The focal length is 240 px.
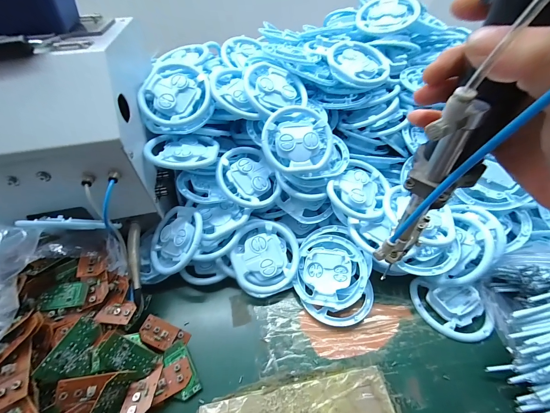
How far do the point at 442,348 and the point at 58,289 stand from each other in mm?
488

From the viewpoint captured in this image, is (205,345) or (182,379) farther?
(205,345)

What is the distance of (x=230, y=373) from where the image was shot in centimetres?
29.2

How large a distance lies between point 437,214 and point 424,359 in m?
0.194

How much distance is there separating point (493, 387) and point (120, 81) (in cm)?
58.6

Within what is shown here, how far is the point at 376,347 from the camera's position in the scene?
31.2 cm

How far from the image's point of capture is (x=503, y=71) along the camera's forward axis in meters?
0.104

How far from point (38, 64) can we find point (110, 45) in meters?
0.094

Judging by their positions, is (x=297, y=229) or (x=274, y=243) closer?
(x=274, y=243)

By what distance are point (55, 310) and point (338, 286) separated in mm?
355

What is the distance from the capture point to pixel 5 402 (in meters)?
0.222

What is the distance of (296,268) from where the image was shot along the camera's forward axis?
360 mm

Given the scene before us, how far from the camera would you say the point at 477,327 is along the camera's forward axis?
1.071ft

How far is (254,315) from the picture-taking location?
339 mm

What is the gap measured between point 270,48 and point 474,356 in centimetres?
53.5

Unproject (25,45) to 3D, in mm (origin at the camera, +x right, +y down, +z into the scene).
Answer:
(-266, -172, 258)

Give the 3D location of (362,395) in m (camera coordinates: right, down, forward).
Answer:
(0.094, 0.203, 0.260)

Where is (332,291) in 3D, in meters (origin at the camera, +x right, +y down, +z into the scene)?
(0.079, 0.118, 0.336)

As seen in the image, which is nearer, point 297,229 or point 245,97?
point 245,97

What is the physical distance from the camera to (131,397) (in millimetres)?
260

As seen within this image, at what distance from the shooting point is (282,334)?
0.322 meters
